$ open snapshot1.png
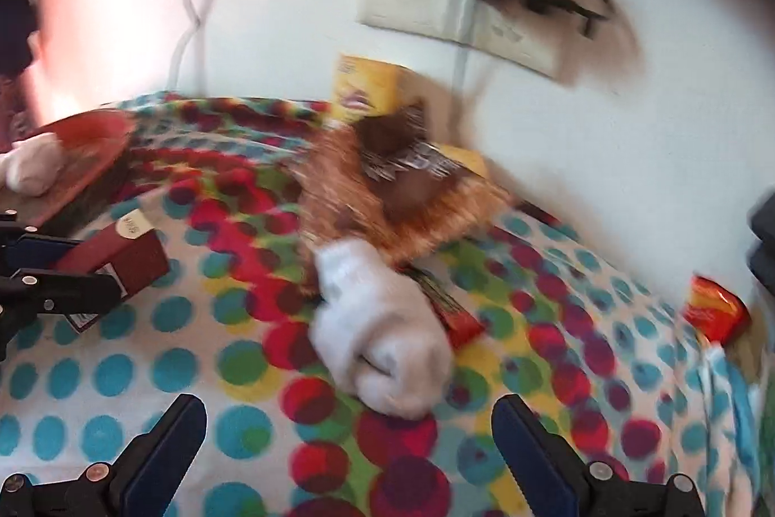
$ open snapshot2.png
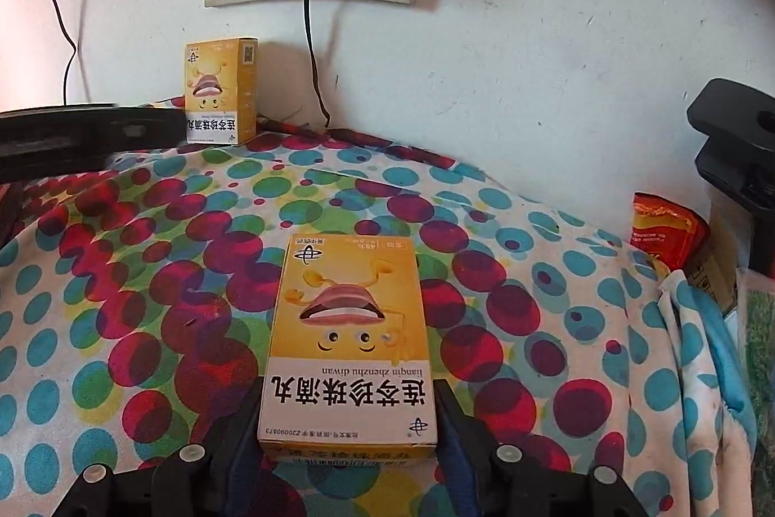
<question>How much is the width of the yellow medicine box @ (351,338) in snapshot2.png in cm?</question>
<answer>4.9cm, roughly.</answer>
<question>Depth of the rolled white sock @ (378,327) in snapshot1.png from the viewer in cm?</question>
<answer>Estimated at 12.3cm.</answer>
